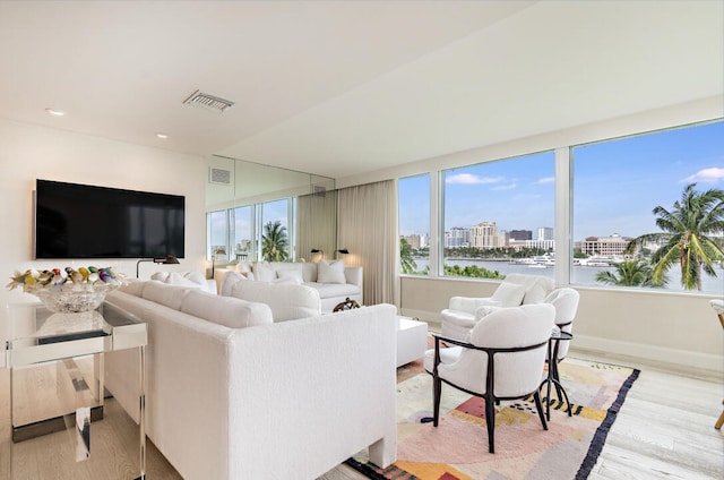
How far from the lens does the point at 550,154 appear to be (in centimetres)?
459

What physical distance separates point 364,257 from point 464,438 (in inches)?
190

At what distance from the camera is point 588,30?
7.84ft

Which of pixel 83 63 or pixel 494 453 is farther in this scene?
pixel 83 63

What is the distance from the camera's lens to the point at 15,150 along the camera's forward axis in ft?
12.4

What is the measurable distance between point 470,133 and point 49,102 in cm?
448

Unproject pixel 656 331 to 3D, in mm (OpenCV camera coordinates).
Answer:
(3093, 956, 3682)

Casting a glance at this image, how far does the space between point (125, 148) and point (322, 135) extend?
255cm

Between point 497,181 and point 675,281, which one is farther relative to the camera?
point 497,181

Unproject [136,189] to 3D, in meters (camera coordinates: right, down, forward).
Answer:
(-2.96, -0.66, 4.61)

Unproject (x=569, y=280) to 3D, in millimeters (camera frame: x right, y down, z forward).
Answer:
(2568, 497, 4340)

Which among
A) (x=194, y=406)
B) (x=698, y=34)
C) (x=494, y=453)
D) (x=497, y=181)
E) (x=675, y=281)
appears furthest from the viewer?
(x=497, y=181)

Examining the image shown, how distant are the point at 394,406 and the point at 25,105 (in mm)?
4316

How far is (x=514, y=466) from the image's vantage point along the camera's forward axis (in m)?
1.82

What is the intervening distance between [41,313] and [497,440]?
9.21 feet

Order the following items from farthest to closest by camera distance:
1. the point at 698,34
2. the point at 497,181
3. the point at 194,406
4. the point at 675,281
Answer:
the point at 497,181
the point at 675,281
the point at 698,34
the point at 194,406

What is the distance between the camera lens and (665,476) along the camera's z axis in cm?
178

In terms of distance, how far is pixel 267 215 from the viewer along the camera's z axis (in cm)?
635

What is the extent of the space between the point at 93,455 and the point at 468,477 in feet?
6.61

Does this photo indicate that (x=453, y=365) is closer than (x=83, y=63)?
Yes

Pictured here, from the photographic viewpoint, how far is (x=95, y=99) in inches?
128

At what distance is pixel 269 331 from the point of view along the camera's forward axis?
134cm

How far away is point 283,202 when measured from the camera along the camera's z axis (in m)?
6.59
